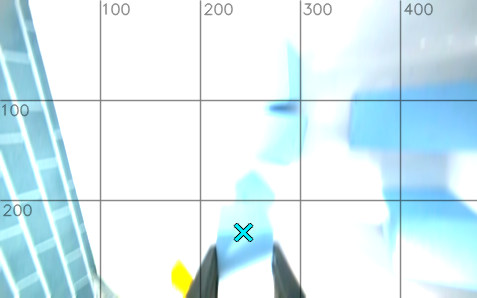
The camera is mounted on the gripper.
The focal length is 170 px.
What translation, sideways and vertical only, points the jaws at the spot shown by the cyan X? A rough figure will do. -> Right 0.00 m / up 0.02 m
